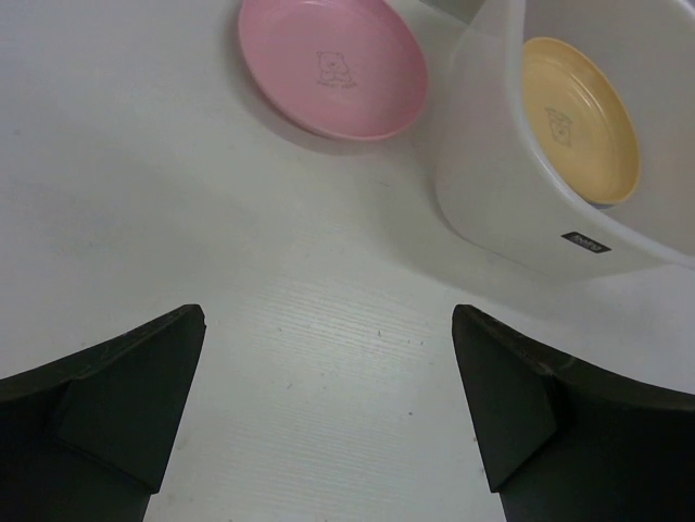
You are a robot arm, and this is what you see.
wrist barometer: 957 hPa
> What's the range from the camera to the pink plate at pixel (331, 65) (mm)?
About 430 millimeters
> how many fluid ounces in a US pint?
There are 16 US fluid ounces in a US pint.
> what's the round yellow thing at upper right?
a yellow plate
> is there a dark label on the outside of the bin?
Yes, there's a small dark label on its side.
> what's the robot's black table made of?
the surface is white, not black; material unclear
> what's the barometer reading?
957 hPa
